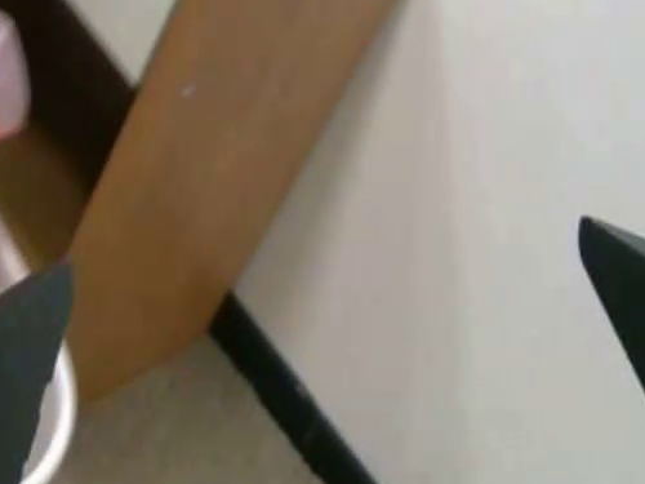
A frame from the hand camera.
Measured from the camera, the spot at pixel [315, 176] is 0.725 m away.
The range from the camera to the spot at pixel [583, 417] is 0.645 m.
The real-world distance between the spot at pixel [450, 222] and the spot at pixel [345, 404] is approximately 0.209 m.
